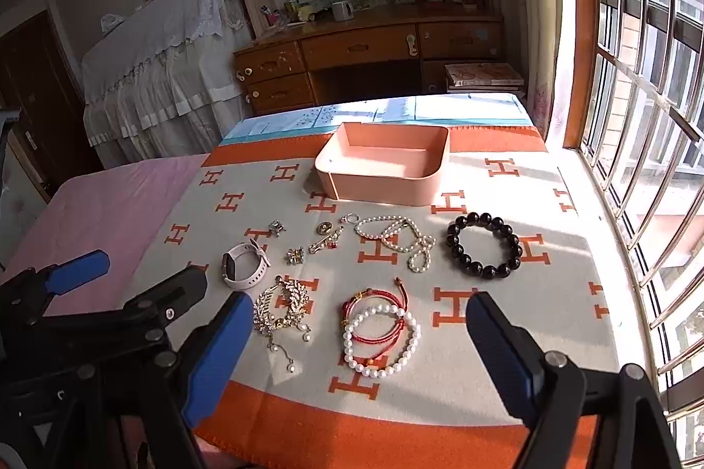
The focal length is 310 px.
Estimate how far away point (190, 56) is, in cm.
121.0
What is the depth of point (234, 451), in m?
0.210
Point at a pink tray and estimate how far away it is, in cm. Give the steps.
Pixel: (388, 164)
Opposite edges: (315, 160), (442, 166)
Size in pixels = √((442 - 315)² + (166 - 160)²) = 127 px
Physical size ≈ 18.4 cm
Distance = focal length · physical size / size in pixels = 310 · 18.4 / 127 = 44.9 cm
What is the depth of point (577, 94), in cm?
77.9
